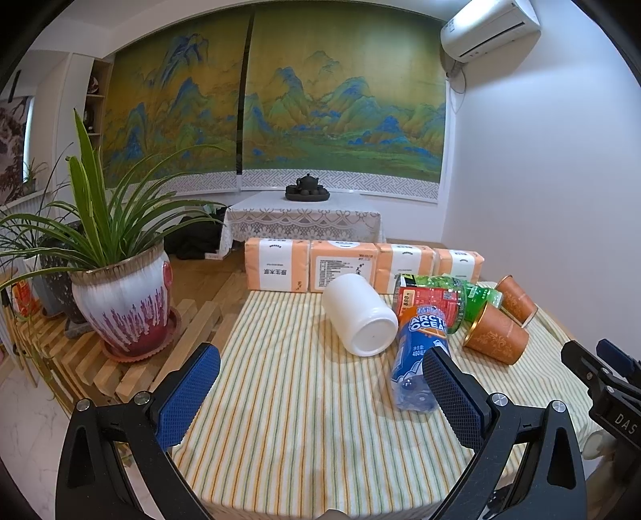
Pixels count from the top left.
Euclidean the point at <177, 302>–the potted plant at <120, 296> - 78.3 centimetres.
closest to lens, the potted plant at <120, 296> or the point at <480, 96> - The potted plant at <120, 296>.
the white cup at <359, 320> distance from viewpoint - 26.3 centimetres.
the point at <389, 219> distance to camera - 174.2 centimetres.
the point at <265, 105> z distance from camera - 138.4 centimetres.
distance the point at <254, 339> to the white cup at <359, 320> - 14.3 centimetres.
farthest of the point at <464, 258> and the point at <177, 302> - The point at <177, 302>.
